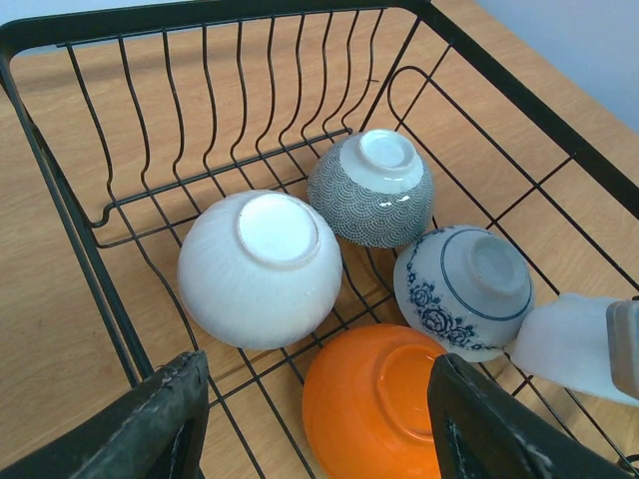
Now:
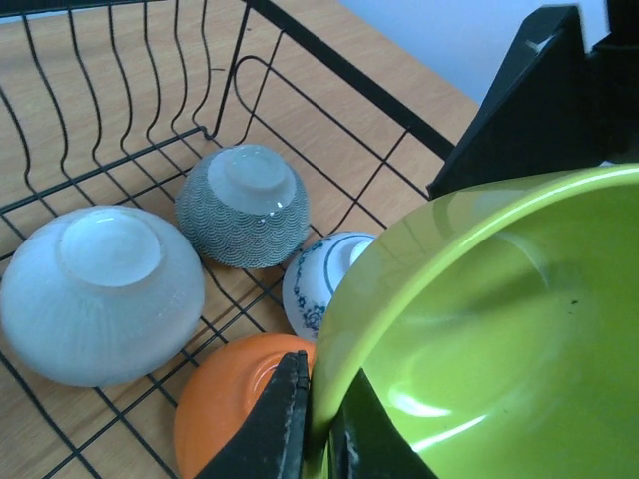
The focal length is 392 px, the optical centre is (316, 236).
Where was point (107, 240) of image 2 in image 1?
[277, 222]
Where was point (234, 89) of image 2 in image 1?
[386, 98]
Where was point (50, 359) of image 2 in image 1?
[215, 314]
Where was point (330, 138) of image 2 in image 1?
[474, 158]
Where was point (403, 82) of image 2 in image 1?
[561, 108]
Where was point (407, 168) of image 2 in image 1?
[554, 199]
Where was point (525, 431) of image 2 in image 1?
out of view
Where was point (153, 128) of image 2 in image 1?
[308, 126]
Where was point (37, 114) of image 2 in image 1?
[220, 106]
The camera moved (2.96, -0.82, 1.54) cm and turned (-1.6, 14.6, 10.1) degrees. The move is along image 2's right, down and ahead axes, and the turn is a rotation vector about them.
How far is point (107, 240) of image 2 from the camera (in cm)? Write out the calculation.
Match in image 1: (277, 222)
Lens distortion: small
Without the rotation = (277, 222) rotated by (1.6, -14.6, -10.1) degrees = (169, 227)
Shift in x = 169 − 107 = 62 px
Pixels from centre = 169 − 316 = -147 px
Depth = (focal length × move right − pixels from centre × move ahead) ÷ shift = (392 × 2.96 − (-147) × 1.54) ÷ 62 = (1160.32 − (-226.38)) ÷ 62 = 1386.7 ÷ 62 = 22.4 cm
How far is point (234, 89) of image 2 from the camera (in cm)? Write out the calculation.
Match in image 1: (386, 98)
Lens distortion: small
Without the rotation = (386, 98) rotated by (1.6, -14.6, -10.1) degrees = (260, 85)
Shift in x = 260 − 234 = 26 px
Pixels from centre = 260 − 316 = -56 px
Depth = (focal length × move right − pixels from centre × move ahead) ÷ shift = (392 × 2.96 − (-56) × 1.54) ÷ 26 = (1160.32 − (-86.24)) ÷ 26 = 1246.56 ÷ 26 = 47.9 cm
